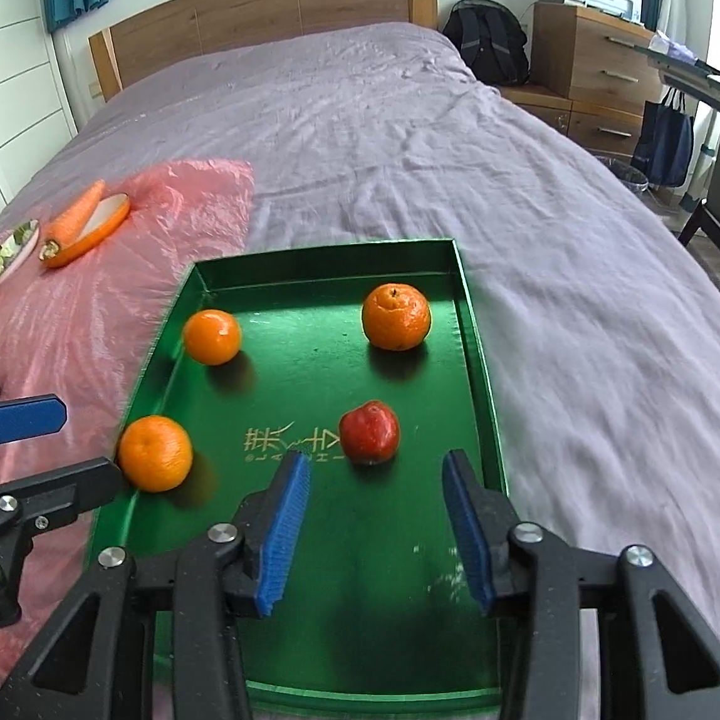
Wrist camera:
If the red apple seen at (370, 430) were pushed toward the right edge of the photo, would it get horizontally farther from the carrot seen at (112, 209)? yes
Suppose a sound pulse were emitted from the camera. Which would it hit sooner, the red apple or the carrot? the red apple
Which way should a wrist camera swing, left or right, to re-center its view from the carrot to the red apple? right
If a sonar at the camera pinged, whose echo would come back first, the carrot or the red apple? the red apple
